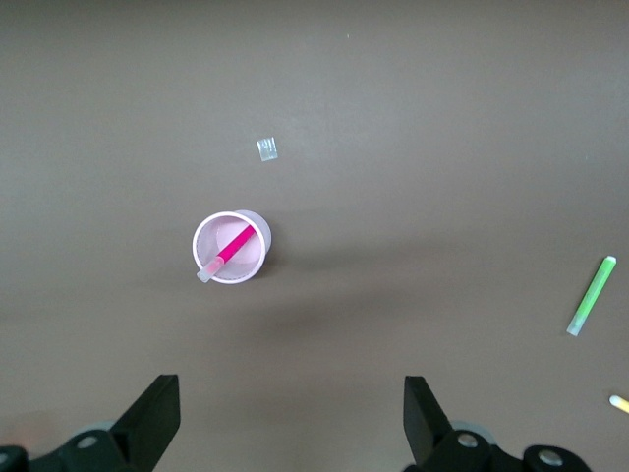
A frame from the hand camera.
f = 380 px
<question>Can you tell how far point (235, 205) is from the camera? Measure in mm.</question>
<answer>~556 millimeters</answer>
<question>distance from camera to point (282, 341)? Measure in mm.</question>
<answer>~591 millimeters</answer>
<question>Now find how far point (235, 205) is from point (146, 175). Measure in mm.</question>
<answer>~134 millimeters</answer>
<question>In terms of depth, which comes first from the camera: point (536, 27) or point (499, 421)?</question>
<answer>point (536, 27)</answer>
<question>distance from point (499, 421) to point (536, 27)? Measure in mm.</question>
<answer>~593 millimeters</answer>
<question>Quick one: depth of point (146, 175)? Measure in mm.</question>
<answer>~549 millimeters</answer>
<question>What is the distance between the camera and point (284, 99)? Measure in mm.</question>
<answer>~531 millimeters</answer>
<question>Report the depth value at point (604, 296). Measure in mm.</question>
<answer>~579 millimeters</answer>
